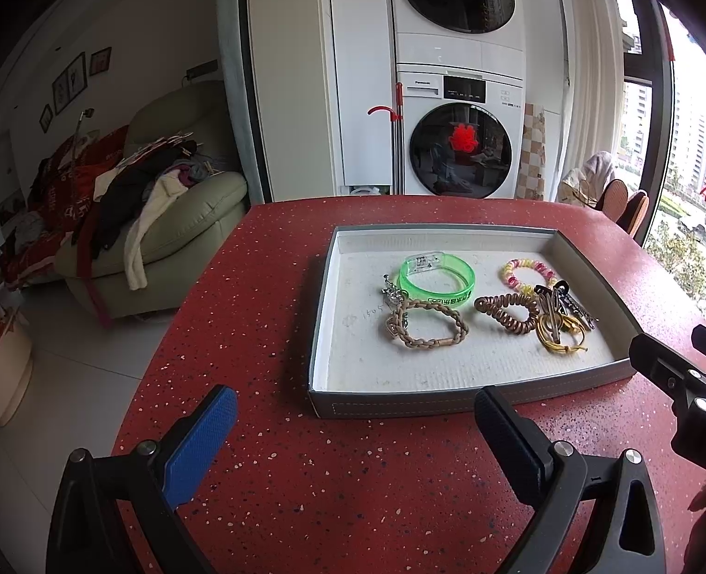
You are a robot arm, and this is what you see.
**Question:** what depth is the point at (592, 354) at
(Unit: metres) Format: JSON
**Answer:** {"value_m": 0.187}

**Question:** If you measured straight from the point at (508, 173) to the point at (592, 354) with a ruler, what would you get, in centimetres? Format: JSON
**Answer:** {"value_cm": 128.5}

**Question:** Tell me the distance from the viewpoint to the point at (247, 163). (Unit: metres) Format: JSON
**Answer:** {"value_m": 1.021}

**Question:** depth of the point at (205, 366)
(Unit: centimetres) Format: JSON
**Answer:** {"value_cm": 22.0}

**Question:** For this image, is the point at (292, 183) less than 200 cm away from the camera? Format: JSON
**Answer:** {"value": true}

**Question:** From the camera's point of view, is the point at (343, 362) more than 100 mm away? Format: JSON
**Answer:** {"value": true}

